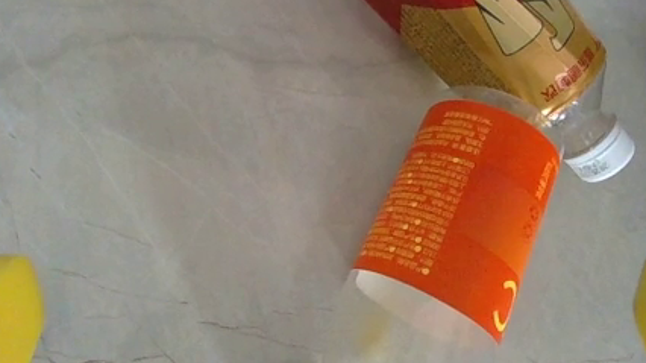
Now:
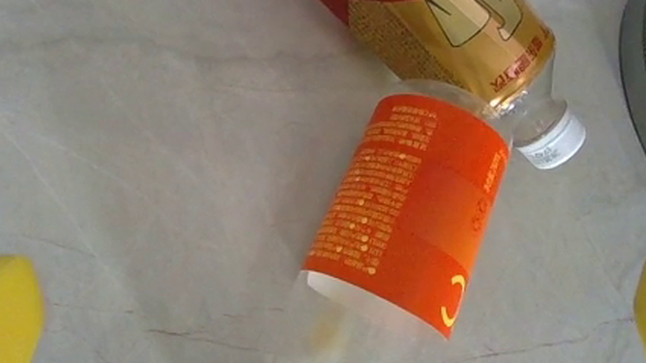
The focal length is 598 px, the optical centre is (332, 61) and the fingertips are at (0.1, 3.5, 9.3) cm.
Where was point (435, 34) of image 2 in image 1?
[488, 42]
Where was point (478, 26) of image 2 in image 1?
[530, 36]
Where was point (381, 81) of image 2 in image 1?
[430, 88]
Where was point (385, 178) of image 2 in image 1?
[439, 181]
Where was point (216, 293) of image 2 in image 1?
[266, 290]
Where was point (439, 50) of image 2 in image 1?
[490, 58]
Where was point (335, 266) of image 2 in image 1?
[389, 265]
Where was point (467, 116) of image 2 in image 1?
[520, 123]
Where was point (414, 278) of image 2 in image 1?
[467, 280]
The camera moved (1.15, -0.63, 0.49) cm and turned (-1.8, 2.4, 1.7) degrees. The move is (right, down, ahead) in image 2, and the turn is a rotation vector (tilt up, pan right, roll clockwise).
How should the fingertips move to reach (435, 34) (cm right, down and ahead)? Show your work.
Same point in image 1: (488, 42)
Lens distortion: small
Corrected for the turn = (488, 42) rotated by (1.8, -2.4, -1.7) degrees = (461, 19)
Parallax in x = 461 - 435 = 26 px
Pixels from centre = 461 - 332 = 129 px
Depth = (focal length · move right - pixels from centre · move ahead) / parallax = (598 · 1.15 - 129 · 0.49) / 26 = (687.7 - 63.21) / 26 = 624.49 / 26 = 24.0 cm
Right of the camera = (x - centre x) · depth / focal length = (435 - 332) · 24.0 / 598 = 4.1 cm
Down from the camera = (y - centre y) · depth / focal length = (34 - 61) · 24.0 / 598 = -1.1 cm
From the fingertips = (right, down, depth) - fingertips = (4.1, -1.1, 24.0) - (0.1, 3.5, 9.3) = (4.0, -4.6, 14.7) cm
Is that point where the fingertips would close? no
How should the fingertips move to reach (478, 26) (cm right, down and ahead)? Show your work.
Same point in image 1: (530, 36)
Lens distortion: small
Corrected for the turn = (530, 36) rotated by (1.8, -2.4, -1.7) degrees = (502, 12)
Parallax in x = 502 - 478 = 24 px
Pixels from centre = 502 - 332 = 170 px
Depth = (focal length · move right - pixels from centre · move ahead) / parallax = (598 · 1.15 - 170 · 0.49) / 24 = (687.7 - 83.3) / 24 = 604.4 / 24 = 25.2 cm
Right of the camera = (x - centre x) · depth / focal length = (478 - 332) · 25.2 / 598 = 6.2 cm
Down from the camera = (y - centre y) · depth / focal length = (26 - 61) · 25.2 / 598 = -1.5 cm
From the fingertips = (right, down, depth) - fingertips = (6.2, -1.5, 25.2) - (0.1, 3.5, 9.3) = (6.1, -5.0, 15.9) cm
Is that point where the fingertips would close? no
